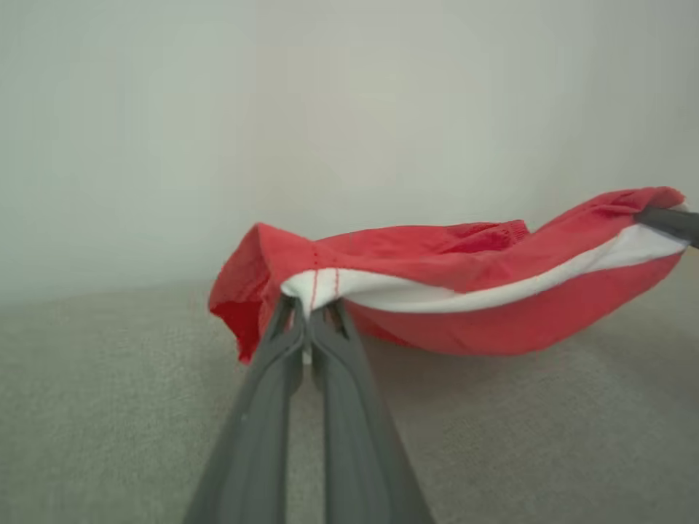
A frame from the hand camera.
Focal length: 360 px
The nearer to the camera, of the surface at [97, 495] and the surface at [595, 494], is the surface at [97, 495].
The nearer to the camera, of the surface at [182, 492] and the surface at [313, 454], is the surface at [182, 492].
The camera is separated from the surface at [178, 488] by 12.9 cm.
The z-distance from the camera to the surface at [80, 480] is 12.0 cm.
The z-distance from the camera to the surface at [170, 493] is 12.7 cm.
